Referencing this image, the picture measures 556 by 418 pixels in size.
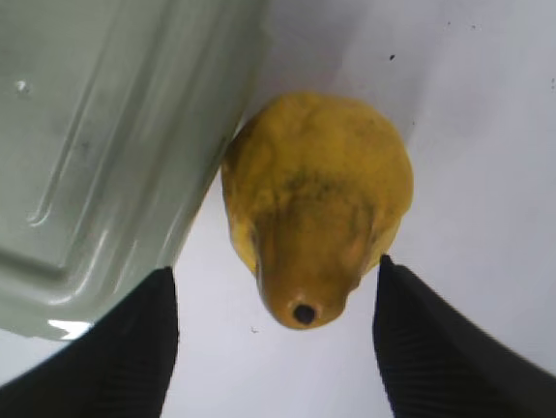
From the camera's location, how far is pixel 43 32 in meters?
0.18

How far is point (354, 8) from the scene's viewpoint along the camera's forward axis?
0.19 metres

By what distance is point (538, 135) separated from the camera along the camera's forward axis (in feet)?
0.70

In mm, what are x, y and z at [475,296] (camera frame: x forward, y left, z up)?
(232, -96, -42)

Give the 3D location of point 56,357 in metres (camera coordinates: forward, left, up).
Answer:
(0.080, 0.037, -0.025)

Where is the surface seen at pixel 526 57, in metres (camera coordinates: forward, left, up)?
(0.202, -0.106, 0.065)

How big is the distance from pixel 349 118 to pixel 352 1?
63 millimetres

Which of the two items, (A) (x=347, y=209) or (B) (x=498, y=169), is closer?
(A) (x=347, y=209)

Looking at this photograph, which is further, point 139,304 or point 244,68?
point 244,68

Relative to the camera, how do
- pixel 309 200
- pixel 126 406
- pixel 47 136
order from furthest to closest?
pixel 47 136
pixel 309 200
pixel 126 406

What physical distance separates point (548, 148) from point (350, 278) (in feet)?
0.46

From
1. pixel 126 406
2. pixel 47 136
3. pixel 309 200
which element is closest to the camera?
pixel 126 406

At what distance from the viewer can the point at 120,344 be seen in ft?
0.27

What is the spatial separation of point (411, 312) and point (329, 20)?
13.7cm

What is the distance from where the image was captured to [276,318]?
0.440 ft

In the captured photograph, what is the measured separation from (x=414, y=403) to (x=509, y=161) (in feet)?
0.50

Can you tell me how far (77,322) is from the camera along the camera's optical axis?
0.710 ft

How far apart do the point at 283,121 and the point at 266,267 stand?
0.05 meters

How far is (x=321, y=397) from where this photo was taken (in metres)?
0.24

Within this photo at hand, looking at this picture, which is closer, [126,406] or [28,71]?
[126,406]

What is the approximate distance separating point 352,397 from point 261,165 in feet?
0.48

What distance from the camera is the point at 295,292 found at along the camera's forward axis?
12.7 centimetres

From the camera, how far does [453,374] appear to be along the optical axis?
76 mm
